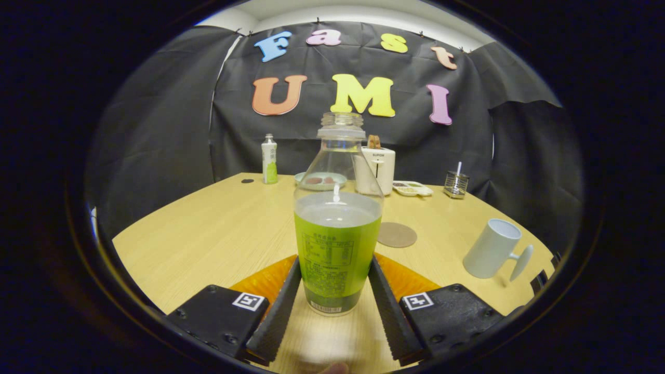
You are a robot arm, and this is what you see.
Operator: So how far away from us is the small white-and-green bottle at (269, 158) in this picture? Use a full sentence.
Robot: The camera is separated from the small white-and-green bottle at (269, 158) by 21.8 inches.
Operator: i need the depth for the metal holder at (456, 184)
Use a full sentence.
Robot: From the look of it, the metal holder at (456, 184) is 20.4 inches from the camera.
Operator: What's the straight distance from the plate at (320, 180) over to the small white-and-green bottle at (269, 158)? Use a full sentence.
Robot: The direct distance between the plate at (320, 180) and the small white-and-green bottle at (269, 158) works out to 21.2 inches.
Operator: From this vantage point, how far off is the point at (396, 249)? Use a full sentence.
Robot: From the viewpoint of this photo, the point at (396, 249) is 9.7 inches away.
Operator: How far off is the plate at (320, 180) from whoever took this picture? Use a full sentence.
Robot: The plate at (320, 180) has a depth from the camera of 3.4 inches.
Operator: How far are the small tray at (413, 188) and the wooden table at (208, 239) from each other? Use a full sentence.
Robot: Measured point to point, the small tray at (413, 188) and the wooden table at (208, 239) are 24.3 inches apart.
